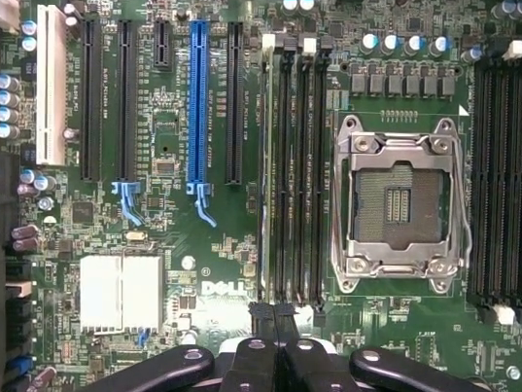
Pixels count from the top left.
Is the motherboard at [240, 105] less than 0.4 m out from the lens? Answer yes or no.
Yes.
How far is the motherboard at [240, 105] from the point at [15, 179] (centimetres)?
Around 13.2 cm.
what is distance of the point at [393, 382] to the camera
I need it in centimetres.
I'd say 9.2 cm.
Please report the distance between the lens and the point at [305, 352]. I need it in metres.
Roughly 0.106 m.
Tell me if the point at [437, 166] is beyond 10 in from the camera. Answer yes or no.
No.
